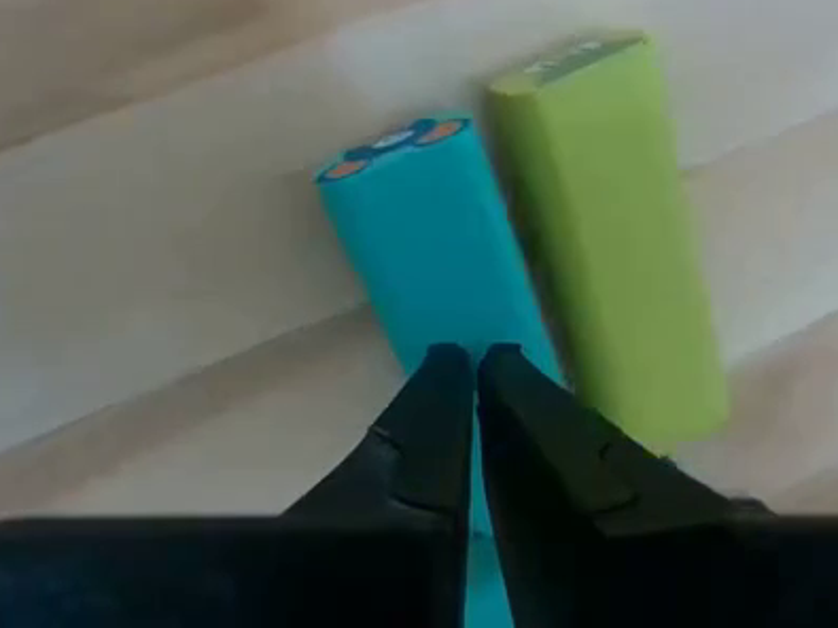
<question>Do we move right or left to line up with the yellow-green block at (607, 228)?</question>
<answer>Right, as far as I can tell.</answer>
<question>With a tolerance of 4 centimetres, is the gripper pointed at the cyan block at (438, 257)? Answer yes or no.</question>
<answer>Yes</answer>
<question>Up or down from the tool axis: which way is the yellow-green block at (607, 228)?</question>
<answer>The gripper should go up.</answer>
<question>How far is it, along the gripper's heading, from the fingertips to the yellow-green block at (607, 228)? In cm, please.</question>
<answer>Around 1.1 centimetres forward.</answer>
